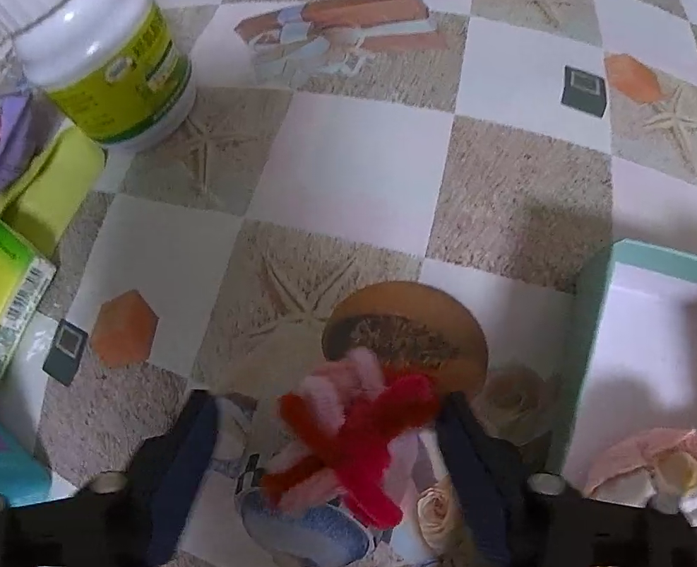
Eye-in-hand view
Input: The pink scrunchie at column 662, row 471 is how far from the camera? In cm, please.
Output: about 8.6 cm
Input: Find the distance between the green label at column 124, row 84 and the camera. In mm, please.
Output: about 133 mm
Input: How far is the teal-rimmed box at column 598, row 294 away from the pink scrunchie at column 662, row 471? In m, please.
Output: about 0.053 m
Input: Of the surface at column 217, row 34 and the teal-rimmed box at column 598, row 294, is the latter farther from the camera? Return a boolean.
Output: false
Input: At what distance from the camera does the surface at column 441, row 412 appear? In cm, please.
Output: about 10.6 cm
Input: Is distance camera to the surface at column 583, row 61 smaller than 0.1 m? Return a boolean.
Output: false
